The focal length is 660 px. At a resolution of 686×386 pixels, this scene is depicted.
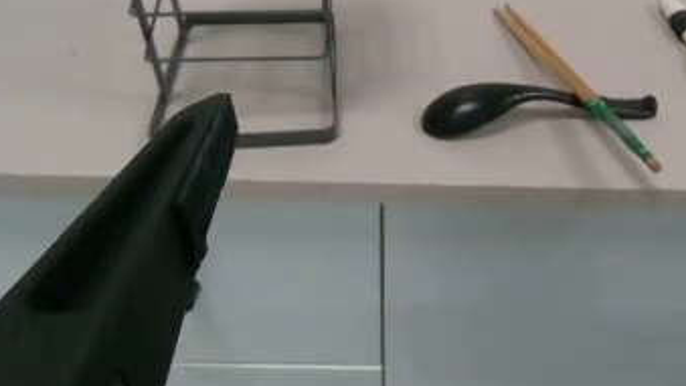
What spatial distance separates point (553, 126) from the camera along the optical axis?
429mm

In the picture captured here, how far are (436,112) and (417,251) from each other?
100 millimetres

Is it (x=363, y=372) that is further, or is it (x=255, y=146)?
(x=363, y=372)

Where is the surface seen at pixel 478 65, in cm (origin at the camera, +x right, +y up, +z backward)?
(10.3, 9.6, -48.4)

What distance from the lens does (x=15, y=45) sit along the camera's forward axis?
20.79 inches

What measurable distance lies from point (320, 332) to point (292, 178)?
0.585 ft

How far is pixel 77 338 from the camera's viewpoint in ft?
0.27

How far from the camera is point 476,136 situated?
426 millimetres

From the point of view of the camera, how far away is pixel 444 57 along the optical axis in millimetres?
495

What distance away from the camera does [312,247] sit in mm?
466

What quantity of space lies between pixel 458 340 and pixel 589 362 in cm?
12.0

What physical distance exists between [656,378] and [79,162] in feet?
1.61

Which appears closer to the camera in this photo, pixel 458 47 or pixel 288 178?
pixel 288 178

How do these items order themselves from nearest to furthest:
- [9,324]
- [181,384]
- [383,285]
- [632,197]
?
[9,324], [632,197], [383,285], [181,384]

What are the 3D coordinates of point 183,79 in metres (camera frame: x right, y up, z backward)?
(-0.110, 0.080, -0.482)

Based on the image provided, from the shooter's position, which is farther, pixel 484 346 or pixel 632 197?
pixel 484 346

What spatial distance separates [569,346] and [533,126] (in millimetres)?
209

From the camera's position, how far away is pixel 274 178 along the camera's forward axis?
409 mm

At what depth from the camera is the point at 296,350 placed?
1.844 ft

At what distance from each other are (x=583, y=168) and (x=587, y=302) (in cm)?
13.6

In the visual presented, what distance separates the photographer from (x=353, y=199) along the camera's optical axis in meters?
0.41

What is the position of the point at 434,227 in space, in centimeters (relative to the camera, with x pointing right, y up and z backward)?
(6.2, -2.3, -43.8)

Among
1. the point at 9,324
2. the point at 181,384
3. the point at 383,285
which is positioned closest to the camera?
the point at 9,324
